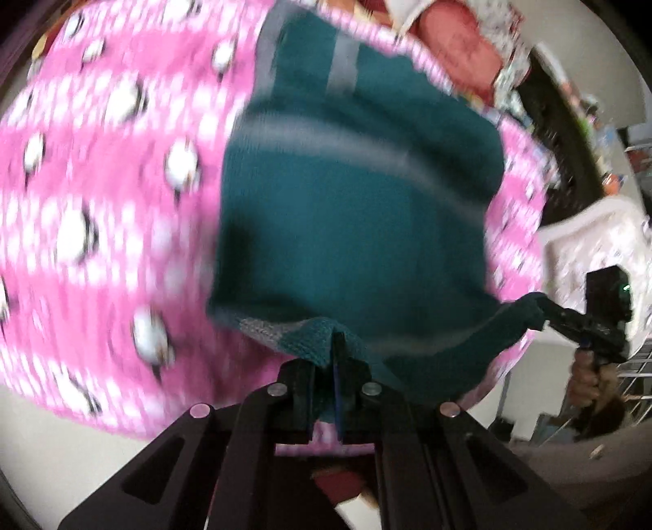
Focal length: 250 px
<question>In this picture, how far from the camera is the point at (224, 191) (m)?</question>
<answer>0.164 m</answer>
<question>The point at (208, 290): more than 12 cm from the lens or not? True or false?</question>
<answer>true</answer>
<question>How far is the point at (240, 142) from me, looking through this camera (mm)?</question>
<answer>169 mm</answer>
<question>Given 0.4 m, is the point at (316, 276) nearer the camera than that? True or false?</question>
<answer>true</answer>
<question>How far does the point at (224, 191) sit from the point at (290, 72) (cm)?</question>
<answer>14.3 cm</answer>
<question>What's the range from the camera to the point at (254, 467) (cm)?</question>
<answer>4.5 cm</answer>
